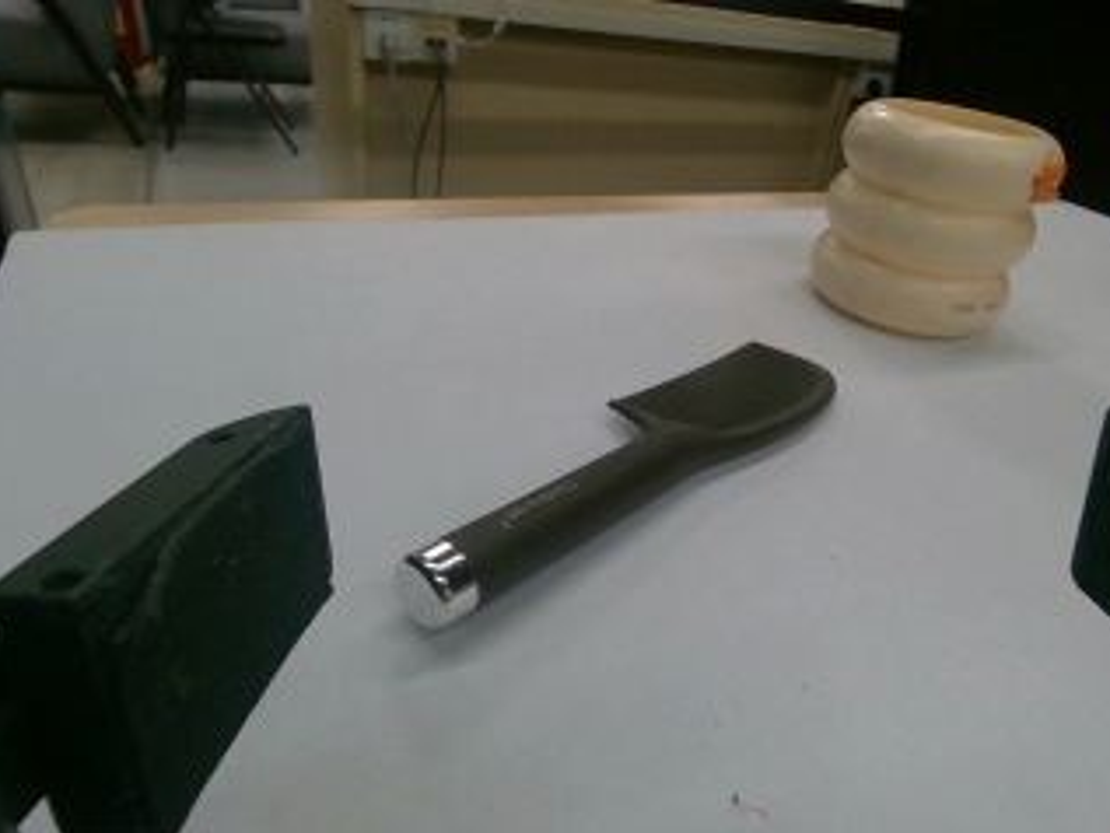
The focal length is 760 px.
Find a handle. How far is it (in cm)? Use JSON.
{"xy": [498, 551], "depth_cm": 18.3}
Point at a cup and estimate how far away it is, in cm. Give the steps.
Position in the image: (947, 176)
Edges: (832, 191), (1031, 246)
Apparent span = sqrt((1031 - 832)^2 + (246 - 191)^2) = 206 px
Actual span: about 9.7 cm
Distance = focal length * actual span / apparent span = 760 * 9.7 / 206 = 35.8 cm
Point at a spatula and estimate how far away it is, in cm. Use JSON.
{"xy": [709, 414], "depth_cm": 27.4}
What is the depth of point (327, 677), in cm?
16.7
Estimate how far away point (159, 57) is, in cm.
325.5
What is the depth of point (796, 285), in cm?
42.5
